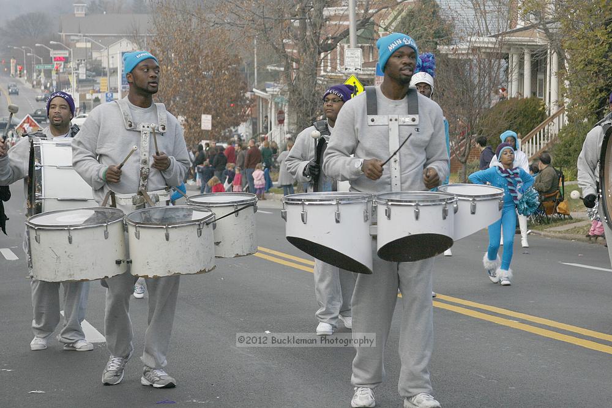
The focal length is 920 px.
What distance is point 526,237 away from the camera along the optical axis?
50.5 feet

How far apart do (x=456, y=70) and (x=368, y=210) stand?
20.8 m

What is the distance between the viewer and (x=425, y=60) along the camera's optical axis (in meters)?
9.25

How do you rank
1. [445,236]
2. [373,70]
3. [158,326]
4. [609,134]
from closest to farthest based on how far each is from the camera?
[445,236], [158,326], [609,134], [373,70]

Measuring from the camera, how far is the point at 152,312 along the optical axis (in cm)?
621

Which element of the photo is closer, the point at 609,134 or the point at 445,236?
the point at 445,236

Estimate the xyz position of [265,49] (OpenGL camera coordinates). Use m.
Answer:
(-1.56, 5.91, -35.28)

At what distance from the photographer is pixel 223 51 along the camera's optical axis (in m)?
49.8

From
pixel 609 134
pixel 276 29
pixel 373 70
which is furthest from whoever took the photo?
pixel 373 70

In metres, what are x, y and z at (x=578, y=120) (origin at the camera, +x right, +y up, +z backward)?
(6.65, 2.05, -22.52)

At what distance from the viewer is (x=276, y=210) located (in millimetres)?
24688

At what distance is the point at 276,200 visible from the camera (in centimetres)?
3047

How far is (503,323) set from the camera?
8422mm

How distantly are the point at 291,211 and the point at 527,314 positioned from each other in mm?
4321

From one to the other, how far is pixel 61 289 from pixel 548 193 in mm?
11342

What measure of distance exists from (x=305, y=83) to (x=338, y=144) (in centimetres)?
2554

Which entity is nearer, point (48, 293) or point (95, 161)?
point (95, 161)

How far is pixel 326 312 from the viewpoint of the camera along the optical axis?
26.7ft

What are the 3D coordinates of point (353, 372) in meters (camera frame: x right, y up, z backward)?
(0.29, -1.05, -5.72)

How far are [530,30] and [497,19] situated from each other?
6802 millimetres

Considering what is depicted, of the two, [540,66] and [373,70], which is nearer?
[540,66]

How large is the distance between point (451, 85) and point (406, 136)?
20.0m

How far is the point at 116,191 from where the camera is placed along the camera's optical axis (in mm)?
6246
